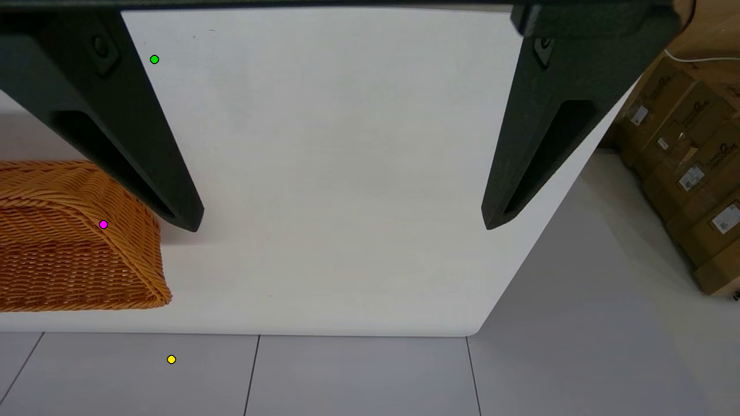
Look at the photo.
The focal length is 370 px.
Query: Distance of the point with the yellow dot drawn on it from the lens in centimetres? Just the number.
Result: 67.7
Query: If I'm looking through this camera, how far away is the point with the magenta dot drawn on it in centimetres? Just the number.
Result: 32.4
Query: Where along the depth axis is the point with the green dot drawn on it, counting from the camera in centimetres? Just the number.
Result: 30.9
